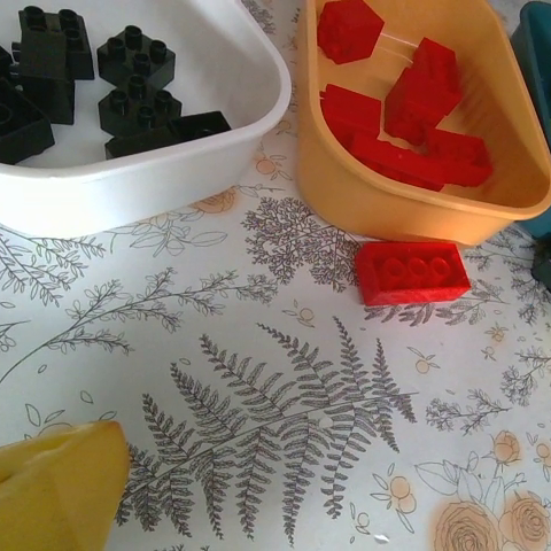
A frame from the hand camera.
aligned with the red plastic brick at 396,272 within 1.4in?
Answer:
No.
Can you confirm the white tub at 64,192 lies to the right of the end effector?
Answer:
No.
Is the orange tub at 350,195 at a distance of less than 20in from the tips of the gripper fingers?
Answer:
Yes.
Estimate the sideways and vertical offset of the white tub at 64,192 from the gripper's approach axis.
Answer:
Left 4.3in, then up 1.0in.
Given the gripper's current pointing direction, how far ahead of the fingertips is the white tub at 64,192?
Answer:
3.9in.
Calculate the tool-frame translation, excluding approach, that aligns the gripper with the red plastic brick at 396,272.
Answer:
Right 1.2in, then down 1.5in.
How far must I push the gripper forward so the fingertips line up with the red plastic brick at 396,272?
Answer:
6.5in.
